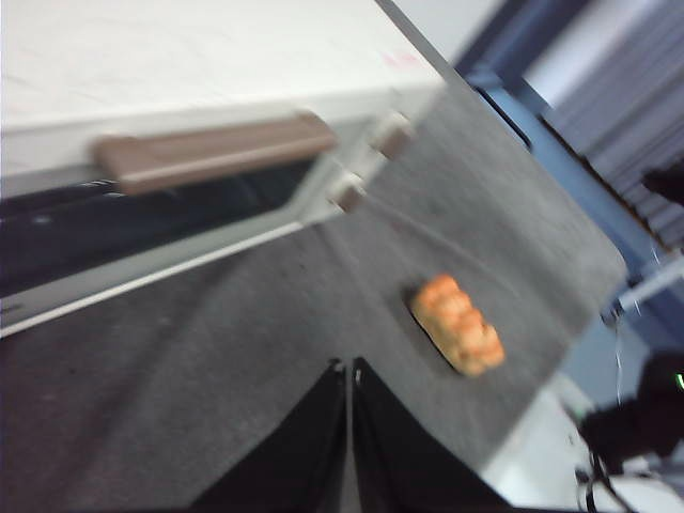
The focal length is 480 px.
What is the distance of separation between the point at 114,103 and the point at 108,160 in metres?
0.024

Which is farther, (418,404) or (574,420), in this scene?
(574,420)

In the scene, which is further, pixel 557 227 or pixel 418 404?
pixel 557 227

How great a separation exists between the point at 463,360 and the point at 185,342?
0.885 ft

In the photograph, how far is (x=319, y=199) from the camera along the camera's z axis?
44.8 cm

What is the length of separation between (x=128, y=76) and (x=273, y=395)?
26.0cm

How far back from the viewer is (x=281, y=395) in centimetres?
39.1

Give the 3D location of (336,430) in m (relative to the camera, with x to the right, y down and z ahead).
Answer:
(-0.003, 0.032, 0.089)

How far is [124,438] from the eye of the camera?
1.043ft

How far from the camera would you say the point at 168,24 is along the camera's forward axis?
0.248 m

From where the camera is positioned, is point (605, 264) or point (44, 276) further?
point (605, 264)

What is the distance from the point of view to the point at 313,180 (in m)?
0.406

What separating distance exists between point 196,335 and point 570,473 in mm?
399

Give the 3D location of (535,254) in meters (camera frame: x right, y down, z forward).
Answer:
(0.276, -0.003, 0.722)

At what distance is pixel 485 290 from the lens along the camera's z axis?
61.2cm

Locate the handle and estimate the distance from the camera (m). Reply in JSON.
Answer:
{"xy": [215, 153], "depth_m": 0.232}

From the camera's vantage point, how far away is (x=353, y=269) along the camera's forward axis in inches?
20.28

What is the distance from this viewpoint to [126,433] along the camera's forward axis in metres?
0.320
